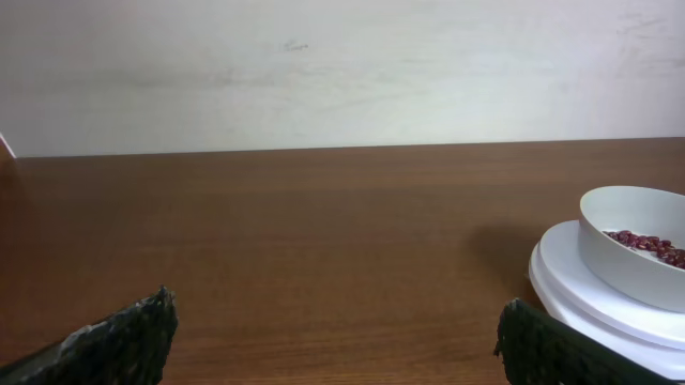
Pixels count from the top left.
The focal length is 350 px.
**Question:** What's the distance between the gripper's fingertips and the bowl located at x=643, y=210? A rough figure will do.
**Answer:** About 35 cm.

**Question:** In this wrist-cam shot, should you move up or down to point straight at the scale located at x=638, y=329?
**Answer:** Down.

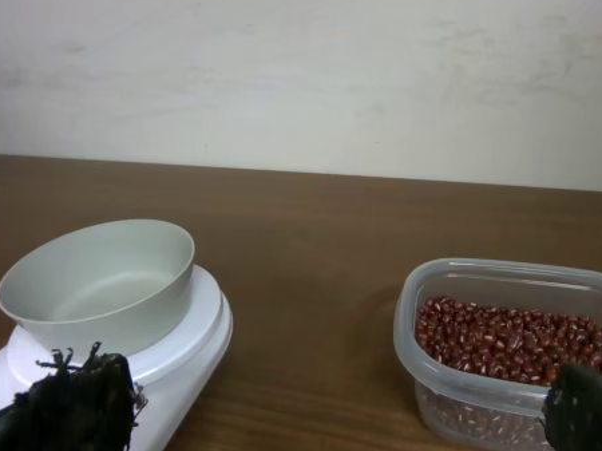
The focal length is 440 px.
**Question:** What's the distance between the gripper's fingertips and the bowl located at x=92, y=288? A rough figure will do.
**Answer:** About 31 cm.

